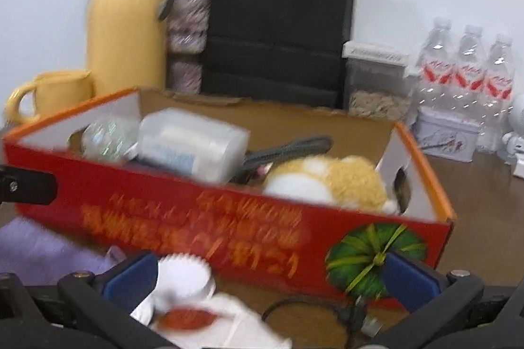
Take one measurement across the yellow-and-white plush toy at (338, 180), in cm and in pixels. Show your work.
Physical span: about 9.6 cm
Edges: (270, 171), (384, 186)
Span in pixels = sqrt((384 - 270)^2 + (186 - 171)^2) = 115 px
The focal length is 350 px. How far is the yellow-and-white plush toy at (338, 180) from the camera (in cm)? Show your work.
Distance from the camera = focal length * physical span / span in pixels = 350 * 9.6 / 115 = 29.2 cm
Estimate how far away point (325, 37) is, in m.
0.54
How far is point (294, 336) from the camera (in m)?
0.18
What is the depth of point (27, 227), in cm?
23.0
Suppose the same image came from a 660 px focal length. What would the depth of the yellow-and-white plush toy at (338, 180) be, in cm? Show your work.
Distance from the camera = focal length * physical span / span in pixels = 660 * 9.6 / 115 = 55.1 cm
